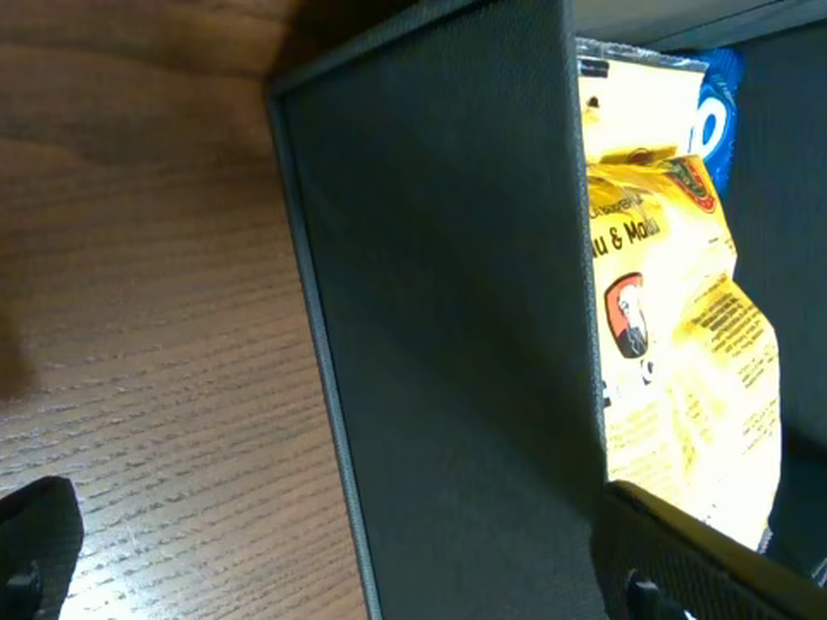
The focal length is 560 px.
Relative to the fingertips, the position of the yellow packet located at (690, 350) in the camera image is higher.
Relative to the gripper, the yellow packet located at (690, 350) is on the right.
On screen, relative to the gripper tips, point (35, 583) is lower.
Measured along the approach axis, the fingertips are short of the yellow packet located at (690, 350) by 5 cm.
